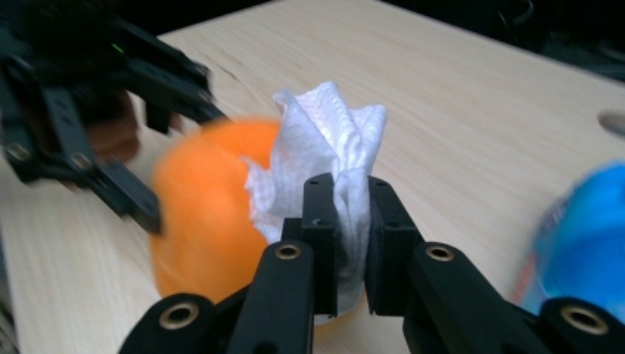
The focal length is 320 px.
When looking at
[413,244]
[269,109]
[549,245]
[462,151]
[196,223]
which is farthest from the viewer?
[269,109]

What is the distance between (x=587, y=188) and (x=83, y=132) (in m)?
0.284

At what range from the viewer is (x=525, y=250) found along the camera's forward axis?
0.762ft

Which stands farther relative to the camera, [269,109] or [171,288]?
[269,109]

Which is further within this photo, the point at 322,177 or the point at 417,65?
the point at 417,65

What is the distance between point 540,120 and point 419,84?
134 millimetres

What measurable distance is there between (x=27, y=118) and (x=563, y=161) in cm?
39.5

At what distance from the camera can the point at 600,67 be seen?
169.7cm

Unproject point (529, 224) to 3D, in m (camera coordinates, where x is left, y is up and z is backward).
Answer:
(-0.169, -0.037, -0.247)

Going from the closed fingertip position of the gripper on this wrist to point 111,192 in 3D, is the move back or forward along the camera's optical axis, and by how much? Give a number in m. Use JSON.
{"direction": "forward", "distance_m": 0.035}

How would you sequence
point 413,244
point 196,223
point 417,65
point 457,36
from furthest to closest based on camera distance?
point 457,36 → point 417,65 → point 196,223 → point 413,244

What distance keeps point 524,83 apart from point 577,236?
0.287 metres

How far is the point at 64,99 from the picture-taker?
0.155 meters

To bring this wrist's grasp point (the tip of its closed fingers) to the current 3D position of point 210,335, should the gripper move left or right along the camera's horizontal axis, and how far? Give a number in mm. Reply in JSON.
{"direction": "left", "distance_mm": 26}

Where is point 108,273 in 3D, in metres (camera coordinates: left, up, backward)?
(0.147, -0.070, -0.229)

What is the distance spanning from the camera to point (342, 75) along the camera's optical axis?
16.10 inches

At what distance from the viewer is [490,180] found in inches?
11.01

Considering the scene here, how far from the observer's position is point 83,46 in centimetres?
17.1

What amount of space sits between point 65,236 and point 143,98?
14.8 centimetres

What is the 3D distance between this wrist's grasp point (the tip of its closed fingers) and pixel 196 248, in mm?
59

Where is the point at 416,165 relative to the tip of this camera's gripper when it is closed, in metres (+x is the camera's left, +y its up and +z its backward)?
(-0.087, 0.017, -0.182)

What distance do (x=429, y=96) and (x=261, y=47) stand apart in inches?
9.97

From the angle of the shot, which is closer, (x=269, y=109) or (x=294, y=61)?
(x=269, y=109)

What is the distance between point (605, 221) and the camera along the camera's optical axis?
0.169 m

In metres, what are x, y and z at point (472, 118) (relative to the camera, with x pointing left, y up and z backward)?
(-0.172, 0.062, -0.342)

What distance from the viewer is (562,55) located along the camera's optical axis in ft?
5.715

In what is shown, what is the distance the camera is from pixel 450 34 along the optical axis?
487 millimetres
